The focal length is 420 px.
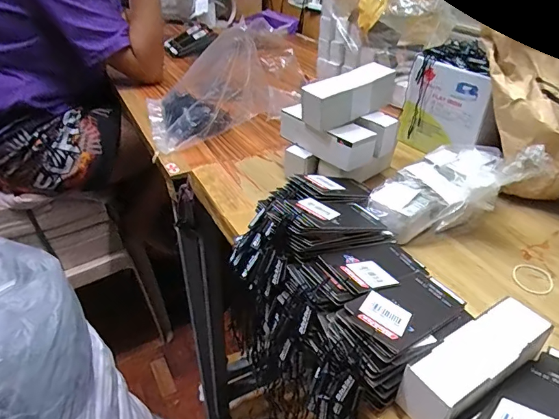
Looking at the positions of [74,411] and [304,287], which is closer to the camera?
[304,287]

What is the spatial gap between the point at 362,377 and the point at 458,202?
0.248 metres

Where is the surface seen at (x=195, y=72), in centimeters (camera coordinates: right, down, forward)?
(-14.2, -23.0, 71.2)

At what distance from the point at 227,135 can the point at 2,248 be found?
363mm

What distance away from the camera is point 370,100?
530mm

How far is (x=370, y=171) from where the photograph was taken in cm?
56.5

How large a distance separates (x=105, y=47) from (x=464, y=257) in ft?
2.582

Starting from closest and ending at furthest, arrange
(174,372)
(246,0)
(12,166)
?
1. (12,166)
2. (174,372)
3. (246,0)

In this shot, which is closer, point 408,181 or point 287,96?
point 408,181

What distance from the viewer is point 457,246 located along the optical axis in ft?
1.516

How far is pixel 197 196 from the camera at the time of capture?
58.2cm

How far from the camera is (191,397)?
4.175 ft

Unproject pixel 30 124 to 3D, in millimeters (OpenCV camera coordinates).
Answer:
(-533, -183, 909)

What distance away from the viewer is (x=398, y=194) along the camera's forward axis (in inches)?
18.66

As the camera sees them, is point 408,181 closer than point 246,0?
Yes

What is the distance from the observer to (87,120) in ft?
3.168

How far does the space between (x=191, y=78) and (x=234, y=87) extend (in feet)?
0.287

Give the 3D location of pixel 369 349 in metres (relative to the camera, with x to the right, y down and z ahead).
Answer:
(0.062, 0.096, 0.291)

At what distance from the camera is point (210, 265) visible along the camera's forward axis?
699 mm

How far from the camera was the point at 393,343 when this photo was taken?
0.293 m

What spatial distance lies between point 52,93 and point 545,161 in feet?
3.130

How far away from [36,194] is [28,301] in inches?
23.52

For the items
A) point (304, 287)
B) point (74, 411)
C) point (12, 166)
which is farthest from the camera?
point (12, 166)
